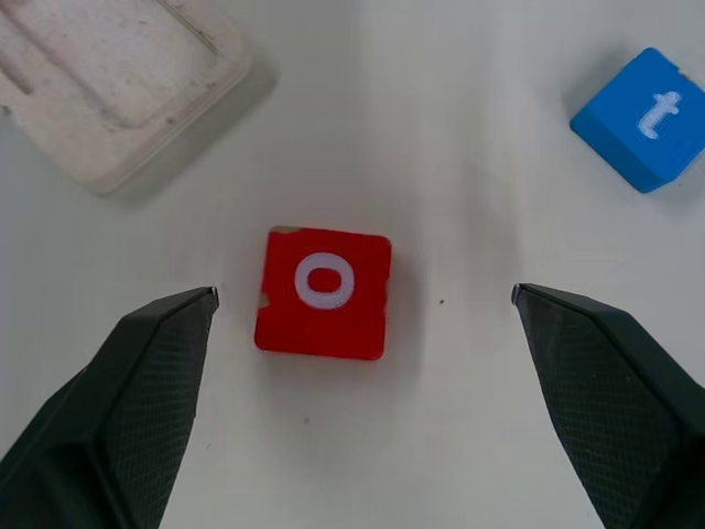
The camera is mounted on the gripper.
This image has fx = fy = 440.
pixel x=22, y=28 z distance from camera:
13 centimeters.
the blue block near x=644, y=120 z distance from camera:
12 centimeters.
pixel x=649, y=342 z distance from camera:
7 centimeters.
